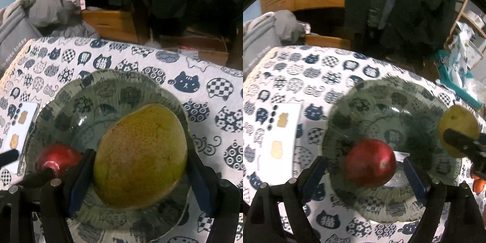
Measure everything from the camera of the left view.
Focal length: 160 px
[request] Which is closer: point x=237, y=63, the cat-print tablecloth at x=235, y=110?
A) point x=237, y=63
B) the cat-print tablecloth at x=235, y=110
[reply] B
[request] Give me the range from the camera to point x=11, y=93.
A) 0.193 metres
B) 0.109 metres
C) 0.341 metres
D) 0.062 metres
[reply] C
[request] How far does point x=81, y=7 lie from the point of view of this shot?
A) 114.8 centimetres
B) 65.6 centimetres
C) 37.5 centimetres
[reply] B
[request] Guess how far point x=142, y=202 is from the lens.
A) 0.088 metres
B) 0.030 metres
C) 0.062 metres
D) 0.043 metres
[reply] A
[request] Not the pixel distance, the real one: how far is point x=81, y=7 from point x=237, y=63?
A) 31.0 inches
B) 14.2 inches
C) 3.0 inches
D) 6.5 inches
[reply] A
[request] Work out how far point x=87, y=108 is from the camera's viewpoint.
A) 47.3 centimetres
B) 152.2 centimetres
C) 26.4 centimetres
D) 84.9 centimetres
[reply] C
